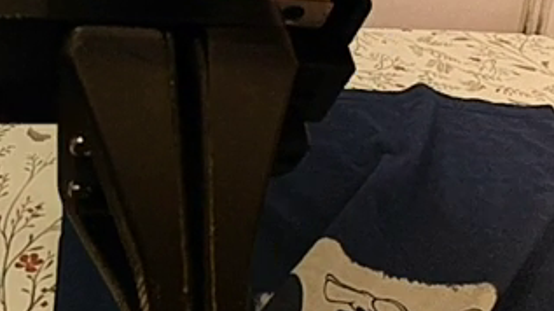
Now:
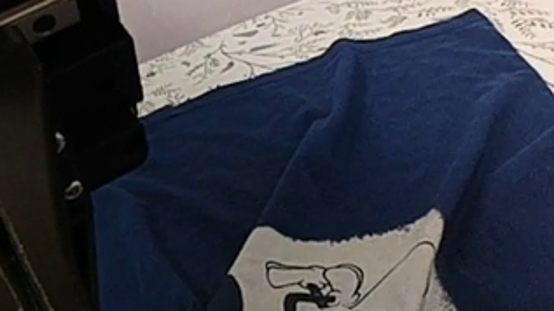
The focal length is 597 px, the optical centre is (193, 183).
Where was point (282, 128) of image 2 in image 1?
[351, 149]
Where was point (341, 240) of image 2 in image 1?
[393, 276]
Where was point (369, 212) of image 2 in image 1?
[423, 263]
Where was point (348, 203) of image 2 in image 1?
[404, 247]
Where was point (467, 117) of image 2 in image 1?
[525, 207]
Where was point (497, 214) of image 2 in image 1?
[536, 308]
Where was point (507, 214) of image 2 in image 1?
out of view
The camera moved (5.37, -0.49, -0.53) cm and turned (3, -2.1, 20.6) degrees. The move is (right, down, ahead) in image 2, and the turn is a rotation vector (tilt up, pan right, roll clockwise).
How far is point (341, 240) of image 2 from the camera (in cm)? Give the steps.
Same point in image 1: (393, 276)
Lens distortion: too large to triangulate
Depth by eye ~ 29.9 cm
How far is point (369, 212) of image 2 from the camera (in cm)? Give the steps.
Same point in image 1: (423, 263)
Lens distortion: too large to triangulate
Depth by eye ~ 30.9 cm
